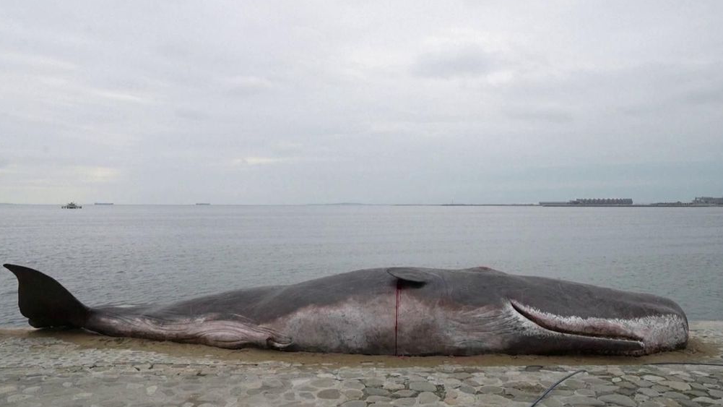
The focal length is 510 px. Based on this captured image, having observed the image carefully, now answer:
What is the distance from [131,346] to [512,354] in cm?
613

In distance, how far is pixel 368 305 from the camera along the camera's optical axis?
7.80m

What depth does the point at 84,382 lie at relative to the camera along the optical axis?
6.31m

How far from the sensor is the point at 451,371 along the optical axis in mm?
6788

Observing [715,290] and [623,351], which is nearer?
[623,351]

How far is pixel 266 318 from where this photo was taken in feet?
26.9

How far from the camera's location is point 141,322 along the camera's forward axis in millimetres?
8858

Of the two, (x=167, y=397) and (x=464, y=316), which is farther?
(x=464, y=316)

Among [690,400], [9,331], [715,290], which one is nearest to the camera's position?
[690,400]

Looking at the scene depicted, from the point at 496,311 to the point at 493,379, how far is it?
1.46 meters

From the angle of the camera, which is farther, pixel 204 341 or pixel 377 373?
pixel 204 341

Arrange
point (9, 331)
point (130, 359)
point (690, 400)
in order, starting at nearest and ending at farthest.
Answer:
point (690, 400) < point (130, 359) < point (9, 331)

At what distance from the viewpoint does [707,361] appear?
7516 mm

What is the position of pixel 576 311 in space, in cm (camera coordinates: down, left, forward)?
(165, -329, 773)

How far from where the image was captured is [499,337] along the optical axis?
7.62 meters

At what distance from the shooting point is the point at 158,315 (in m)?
8.86

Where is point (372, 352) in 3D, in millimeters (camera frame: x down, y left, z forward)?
(2269, -166, 7695)

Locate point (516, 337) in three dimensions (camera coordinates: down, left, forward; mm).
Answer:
(2030, -2340, 7612)

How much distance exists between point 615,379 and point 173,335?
266 inches

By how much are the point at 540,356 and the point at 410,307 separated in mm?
2086

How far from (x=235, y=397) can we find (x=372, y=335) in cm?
254

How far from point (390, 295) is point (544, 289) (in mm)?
2482

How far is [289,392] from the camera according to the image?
594 cm
